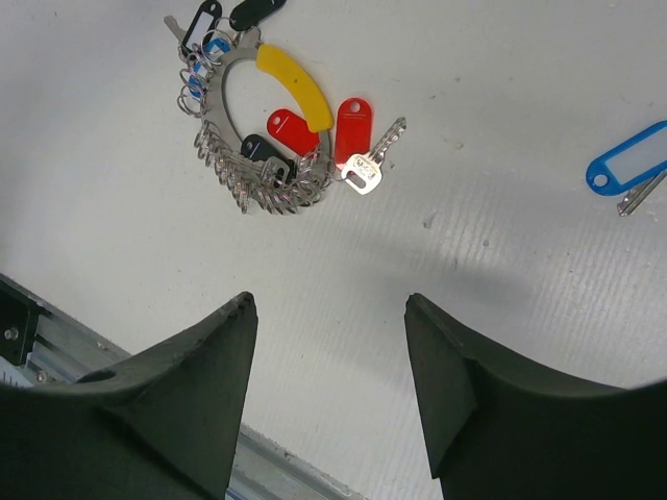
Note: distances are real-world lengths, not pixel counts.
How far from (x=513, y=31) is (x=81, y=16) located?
1.245 feet

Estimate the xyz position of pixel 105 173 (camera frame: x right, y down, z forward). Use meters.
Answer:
(-0.208, -0.072, 0.364)

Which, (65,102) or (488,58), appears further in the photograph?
(65,102)

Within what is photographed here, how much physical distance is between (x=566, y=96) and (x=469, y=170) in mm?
62

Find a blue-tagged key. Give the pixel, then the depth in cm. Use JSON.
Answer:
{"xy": [625, 168], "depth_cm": 20.4}

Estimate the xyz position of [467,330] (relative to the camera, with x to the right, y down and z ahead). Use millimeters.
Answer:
(34, 20, 105)

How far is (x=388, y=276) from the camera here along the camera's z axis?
0.847 ft

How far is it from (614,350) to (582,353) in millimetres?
15

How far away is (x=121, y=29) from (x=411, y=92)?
10.80 inches

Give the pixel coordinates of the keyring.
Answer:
(255, 177)

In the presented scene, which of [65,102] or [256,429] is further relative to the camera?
[65,102]

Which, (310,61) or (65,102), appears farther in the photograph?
(65,102)

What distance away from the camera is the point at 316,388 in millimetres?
281

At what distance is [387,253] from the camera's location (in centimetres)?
25.8

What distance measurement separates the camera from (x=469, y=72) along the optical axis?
236mm

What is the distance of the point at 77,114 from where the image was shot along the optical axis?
379 mm

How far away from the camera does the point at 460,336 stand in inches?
3.93

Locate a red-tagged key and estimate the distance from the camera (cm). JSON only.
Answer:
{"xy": [360, 156], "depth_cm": 26.3}

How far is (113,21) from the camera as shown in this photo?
1.171 ft

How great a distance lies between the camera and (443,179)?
24.3 centimetres
